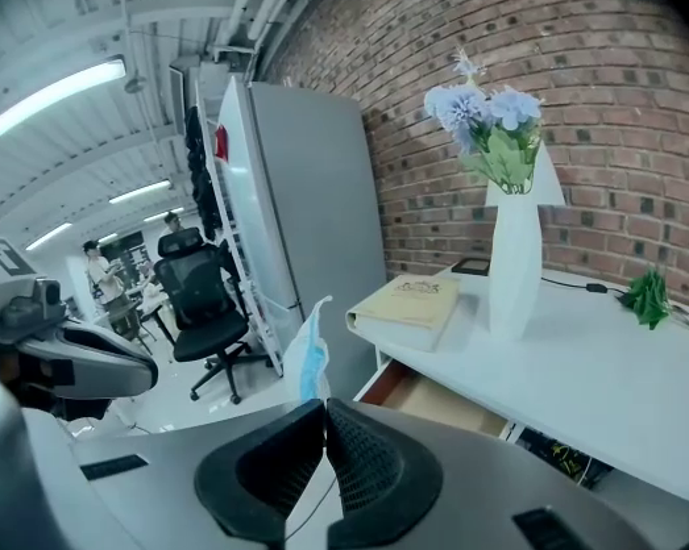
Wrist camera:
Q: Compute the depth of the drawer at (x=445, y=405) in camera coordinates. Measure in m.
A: 0.379 m
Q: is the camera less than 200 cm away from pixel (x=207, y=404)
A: yes
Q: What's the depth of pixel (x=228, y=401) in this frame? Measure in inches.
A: 41.3 in
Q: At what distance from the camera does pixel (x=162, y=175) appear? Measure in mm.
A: 2804 mm
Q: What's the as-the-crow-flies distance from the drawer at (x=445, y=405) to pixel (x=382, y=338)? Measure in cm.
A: 26.3 cm
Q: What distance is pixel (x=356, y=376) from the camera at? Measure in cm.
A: 97.7 cm
